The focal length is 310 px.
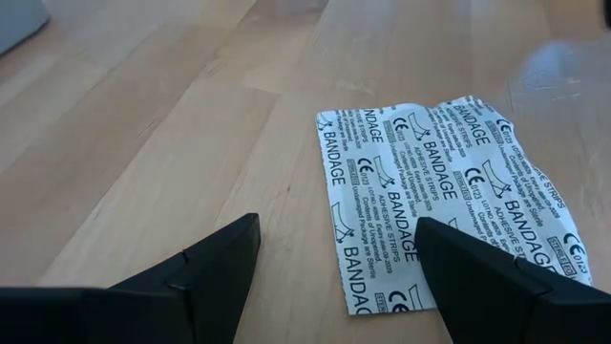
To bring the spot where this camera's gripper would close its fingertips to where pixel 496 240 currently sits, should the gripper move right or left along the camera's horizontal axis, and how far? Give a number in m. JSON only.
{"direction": "right", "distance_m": 0.044}

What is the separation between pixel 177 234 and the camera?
88mm

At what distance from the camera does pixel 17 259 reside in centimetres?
9.0

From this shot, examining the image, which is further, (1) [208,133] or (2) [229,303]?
(1) [208,133]

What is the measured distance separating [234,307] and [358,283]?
0.110 ft

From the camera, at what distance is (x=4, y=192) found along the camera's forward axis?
0.333 feet

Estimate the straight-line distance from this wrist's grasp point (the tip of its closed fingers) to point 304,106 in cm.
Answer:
4.6

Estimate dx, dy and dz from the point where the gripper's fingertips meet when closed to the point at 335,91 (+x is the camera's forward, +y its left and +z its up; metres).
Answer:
(0.007, 0.000, 0.051)

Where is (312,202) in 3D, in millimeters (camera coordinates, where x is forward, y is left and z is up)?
(93, -1, -8)

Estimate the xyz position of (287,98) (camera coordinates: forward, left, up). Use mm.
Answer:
(115, 8, 28)

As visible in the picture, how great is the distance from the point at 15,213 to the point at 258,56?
4.08 inches

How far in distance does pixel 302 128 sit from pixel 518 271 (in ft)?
0.240

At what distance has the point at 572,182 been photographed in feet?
0.317

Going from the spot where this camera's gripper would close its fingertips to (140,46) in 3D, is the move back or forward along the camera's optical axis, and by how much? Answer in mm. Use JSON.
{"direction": "forward", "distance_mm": 30}

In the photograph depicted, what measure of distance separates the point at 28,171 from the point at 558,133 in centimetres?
18.6

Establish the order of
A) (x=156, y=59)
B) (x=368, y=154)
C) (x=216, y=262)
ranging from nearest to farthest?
(x=216, y=262), (x=368, y=154), (x=156, y=59)

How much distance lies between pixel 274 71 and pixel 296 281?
3.22 inches

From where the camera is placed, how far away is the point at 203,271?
6.5 cm

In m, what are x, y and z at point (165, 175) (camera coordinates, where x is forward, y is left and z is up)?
(0.097, 0.045, 0.000)

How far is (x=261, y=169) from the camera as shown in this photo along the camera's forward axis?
0.098m

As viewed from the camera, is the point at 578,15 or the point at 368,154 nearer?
the point at 368,154

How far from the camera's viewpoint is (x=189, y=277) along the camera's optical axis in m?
0.062

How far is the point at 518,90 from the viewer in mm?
121

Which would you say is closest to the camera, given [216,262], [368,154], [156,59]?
[216,262]

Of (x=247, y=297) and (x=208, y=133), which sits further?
(x=208, y=133)

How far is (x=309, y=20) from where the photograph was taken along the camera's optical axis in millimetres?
145

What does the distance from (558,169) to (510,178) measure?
19 mm
